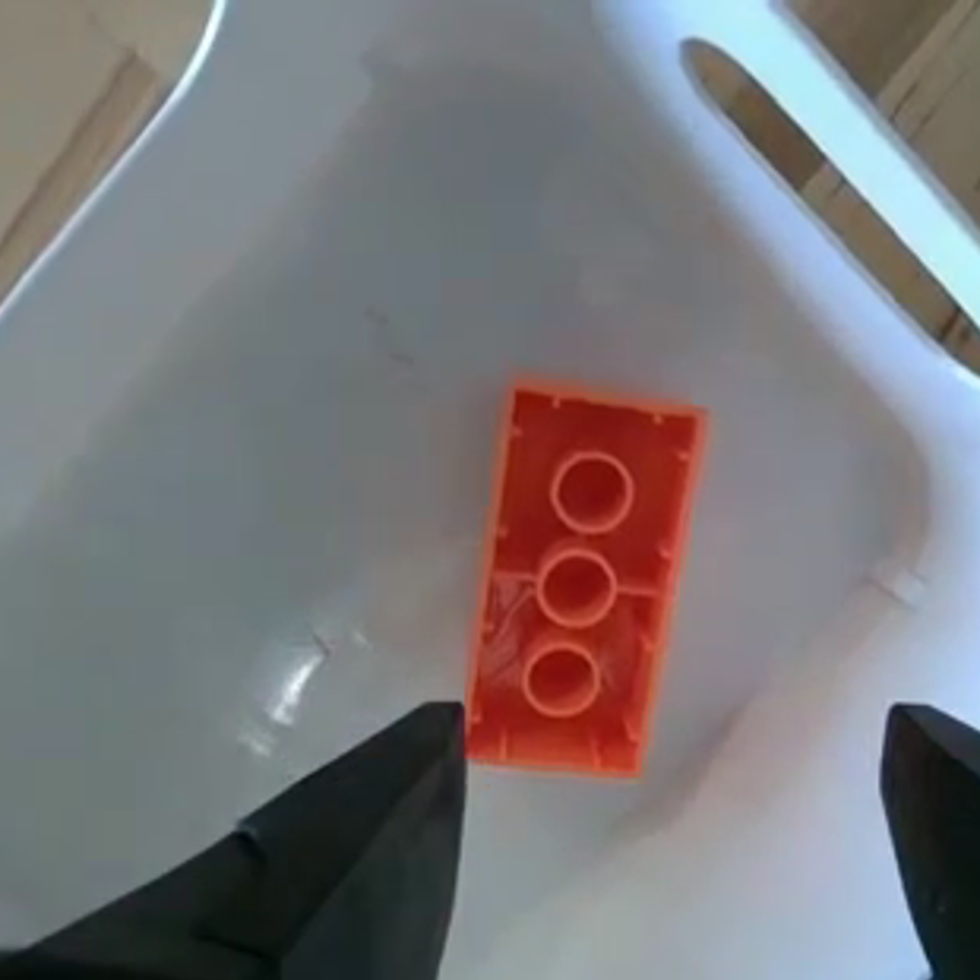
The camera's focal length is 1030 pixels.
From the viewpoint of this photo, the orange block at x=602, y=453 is 16 cm away.
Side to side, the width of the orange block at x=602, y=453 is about 3 cm.
